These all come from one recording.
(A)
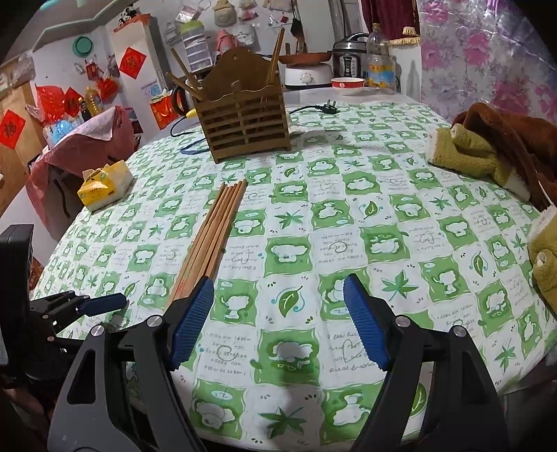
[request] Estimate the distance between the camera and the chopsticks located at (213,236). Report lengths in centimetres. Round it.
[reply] Close to 23 centimeters.
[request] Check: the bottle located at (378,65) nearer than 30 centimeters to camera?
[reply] nope
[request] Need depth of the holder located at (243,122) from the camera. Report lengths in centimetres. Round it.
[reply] Looks like 32 centimeters.
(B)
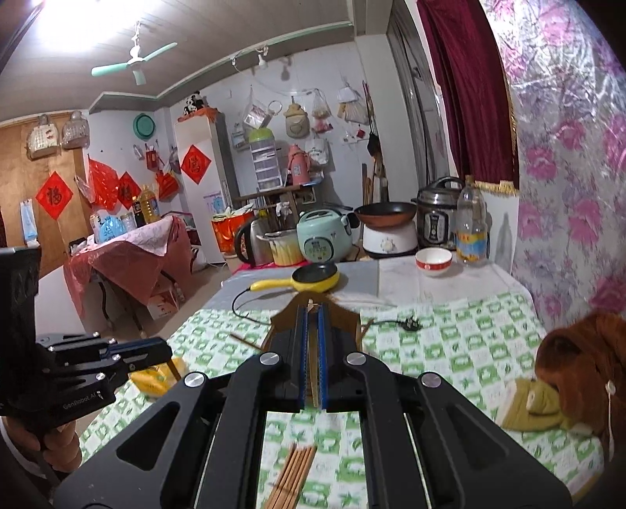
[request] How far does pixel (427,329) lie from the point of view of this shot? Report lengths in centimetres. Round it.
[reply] It's about 46 centimeters away.
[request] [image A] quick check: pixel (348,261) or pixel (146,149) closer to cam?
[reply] pixel (348,261)
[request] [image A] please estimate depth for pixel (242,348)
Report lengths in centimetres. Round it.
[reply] That's 14 centimeters.
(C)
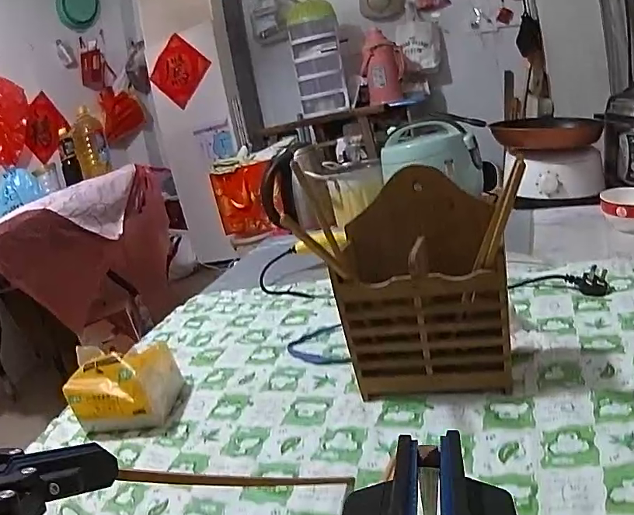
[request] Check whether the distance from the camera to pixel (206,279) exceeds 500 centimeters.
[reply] nope
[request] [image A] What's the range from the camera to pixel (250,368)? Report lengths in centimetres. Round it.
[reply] 13 centimeters, roughly.
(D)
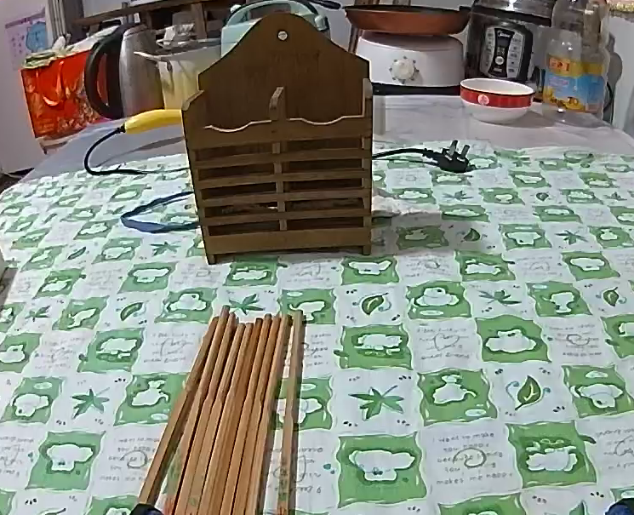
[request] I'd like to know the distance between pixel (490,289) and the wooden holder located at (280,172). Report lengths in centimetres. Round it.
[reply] 18 centimeters or so.
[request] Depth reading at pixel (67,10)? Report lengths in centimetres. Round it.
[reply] Depth: 218 centimeters.
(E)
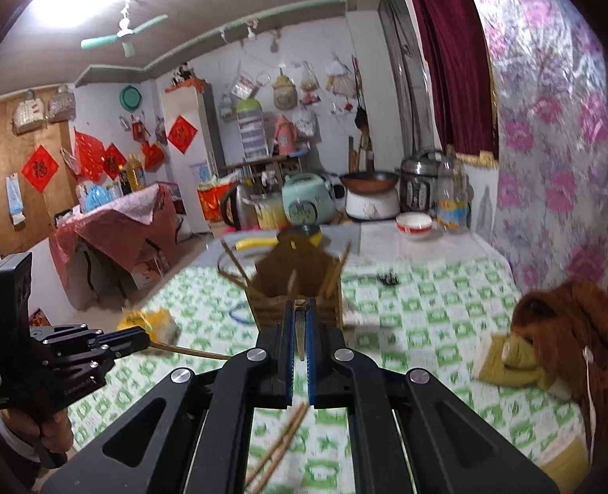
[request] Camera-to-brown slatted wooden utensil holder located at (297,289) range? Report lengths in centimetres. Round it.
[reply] Roughly 38 centimeters.
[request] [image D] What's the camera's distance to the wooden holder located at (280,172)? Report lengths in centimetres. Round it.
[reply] Somewhere near 41 centimeters.
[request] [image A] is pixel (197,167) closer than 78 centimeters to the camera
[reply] yep
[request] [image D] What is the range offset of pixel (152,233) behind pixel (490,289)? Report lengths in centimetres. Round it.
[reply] My estimate is 12 centimeters.
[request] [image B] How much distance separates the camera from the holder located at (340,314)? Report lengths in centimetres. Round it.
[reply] It's roughly 35 centimeters from the lens.
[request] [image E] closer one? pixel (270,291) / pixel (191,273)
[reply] The closer one is pixel (270,291).
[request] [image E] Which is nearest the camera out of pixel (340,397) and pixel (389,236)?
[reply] The closer one is pixel (340,397).
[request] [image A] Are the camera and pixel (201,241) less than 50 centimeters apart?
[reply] yep
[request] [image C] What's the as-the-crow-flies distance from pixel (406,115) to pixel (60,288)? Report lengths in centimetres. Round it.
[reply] Somewhere around 166 centimeters.
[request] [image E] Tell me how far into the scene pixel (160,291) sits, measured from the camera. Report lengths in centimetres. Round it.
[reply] Somewhere near 65 centimeters.
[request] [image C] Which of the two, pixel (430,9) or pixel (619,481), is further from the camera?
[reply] Pixel (430,9), it's more distant.
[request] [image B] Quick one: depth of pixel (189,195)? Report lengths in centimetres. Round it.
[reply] Close to 241 centimeters.
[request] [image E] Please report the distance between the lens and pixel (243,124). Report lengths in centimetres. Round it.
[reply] It's about 199 centimeters away.
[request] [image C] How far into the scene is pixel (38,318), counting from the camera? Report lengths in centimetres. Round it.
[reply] The depth is 182 centimeters.
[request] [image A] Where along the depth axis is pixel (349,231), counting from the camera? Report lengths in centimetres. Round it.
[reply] The depth is 20 centimeters.
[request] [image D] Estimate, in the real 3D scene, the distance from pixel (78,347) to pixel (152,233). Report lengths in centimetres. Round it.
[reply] It comes to 17 centimeters.
